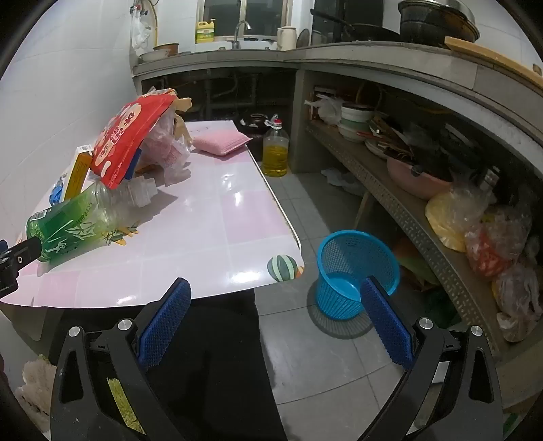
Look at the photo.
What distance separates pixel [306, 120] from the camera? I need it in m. 1.055 meters
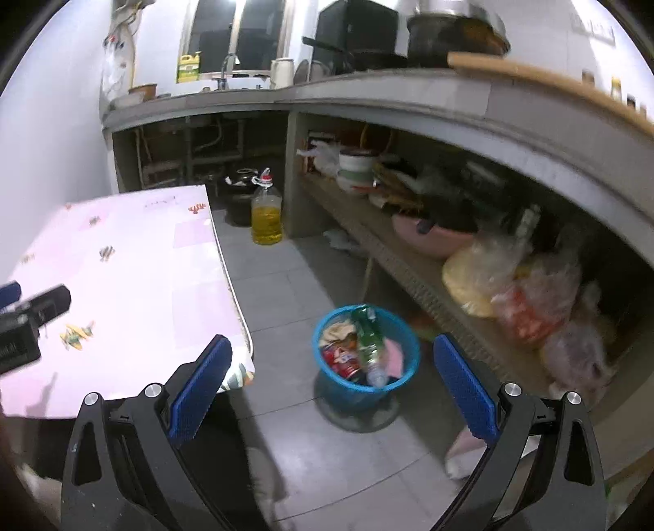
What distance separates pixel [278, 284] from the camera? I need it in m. 1.016 meters
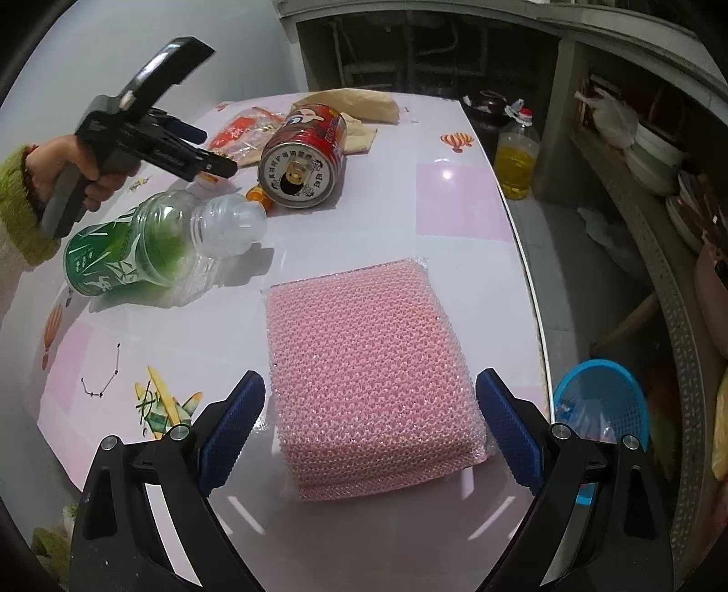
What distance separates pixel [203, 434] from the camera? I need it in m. 0.065 meters
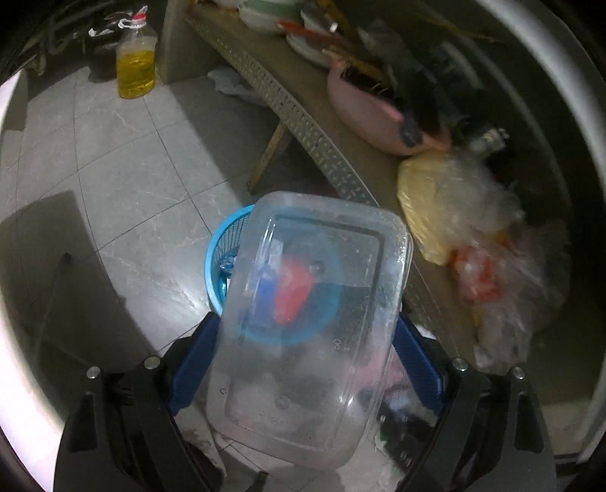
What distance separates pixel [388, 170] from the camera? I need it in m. 0.350 meters
